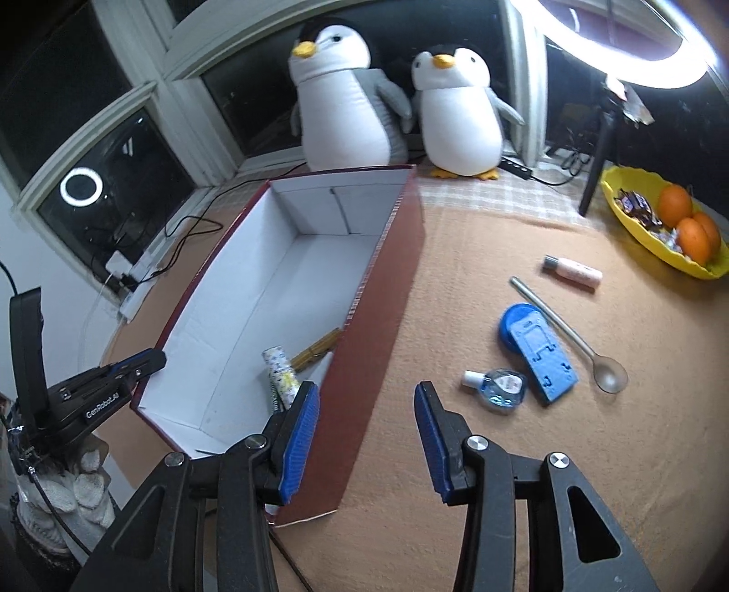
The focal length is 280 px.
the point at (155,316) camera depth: 40.6 cm
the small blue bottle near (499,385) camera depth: 20.4 cm
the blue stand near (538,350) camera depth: 20.8 cm
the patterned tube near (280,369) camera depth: 25.5 cm
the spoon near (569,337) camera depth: 21.8 cm
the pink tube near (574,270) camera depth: 23.4 cm
